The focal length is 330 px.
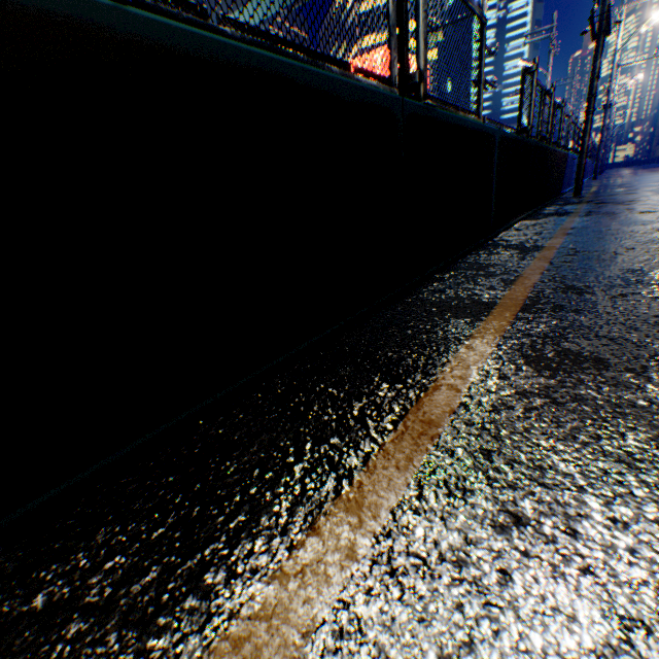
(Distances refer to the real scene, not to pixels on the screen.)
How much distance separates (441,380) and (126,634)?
3.86 feet

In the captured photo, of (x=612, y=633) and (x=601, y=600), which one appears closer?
(x=612, y=633)

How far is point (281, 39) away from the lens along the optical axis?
3.98 m

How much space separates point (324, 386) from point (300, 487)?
0.53 metres

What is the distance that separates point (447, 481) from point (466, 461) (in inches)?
3.9

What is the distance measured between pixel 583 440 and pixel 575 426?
61 millimetres

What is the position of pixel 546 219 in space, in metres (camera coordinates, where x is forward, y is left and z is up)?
(5.71, -3.76, 1.90)

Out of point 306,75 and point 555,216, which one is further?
point 555,216

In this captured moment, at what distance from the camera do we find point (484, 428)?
1.06m

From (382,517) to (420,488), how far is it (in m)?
0.14

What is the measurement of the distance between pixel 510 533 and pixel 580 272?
255cm

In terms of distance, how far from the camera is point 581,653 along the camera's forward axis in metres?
0.54

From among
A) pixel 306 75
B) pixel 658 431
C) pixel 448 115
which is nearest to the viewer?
pixel 658 431

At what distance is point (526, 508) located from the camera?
2.60ft

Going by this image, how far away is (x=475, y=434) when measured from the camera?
3.43 feet

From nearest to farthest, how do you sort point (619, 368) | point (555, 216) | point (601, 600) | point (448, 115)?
point (601, 600) < point (619, 368) < point (448, 115) < point (555, 216)

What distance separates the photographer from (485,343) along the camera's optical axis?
1619 mm

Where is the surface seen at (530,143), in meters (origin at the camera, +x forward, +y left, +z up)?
(6.23, -3.80, 3.51)

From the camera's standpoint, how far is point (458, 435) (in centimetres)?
105

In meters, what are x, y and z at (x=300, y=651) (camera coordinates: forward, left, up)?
(0.59, 0.05, -0.57)

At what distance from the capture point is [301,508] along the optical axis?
0.86 metres

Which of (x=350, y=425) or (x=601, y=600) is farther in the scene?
(x=350, y=425)

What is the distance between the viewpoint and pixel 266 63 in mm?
1428
